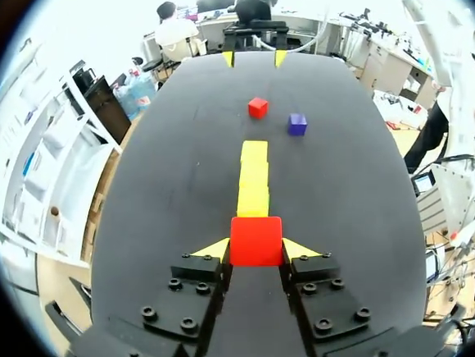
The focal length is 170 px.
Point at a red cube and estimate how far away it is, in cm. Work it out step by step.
Location: (256, 240)
Edges: (229, 241), (282, 241)
Span in pixels = 282 - 229 = 53 px
Physical span ≈ 3.2 cm
Distance from the camera = focal length * physical span / span in pixels = 170 * 3.2 / 53 = 10.3 cm
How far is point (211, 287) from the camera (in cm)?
6.2
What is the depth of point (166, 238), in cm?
24.1
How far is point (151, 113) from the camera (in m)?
0.40
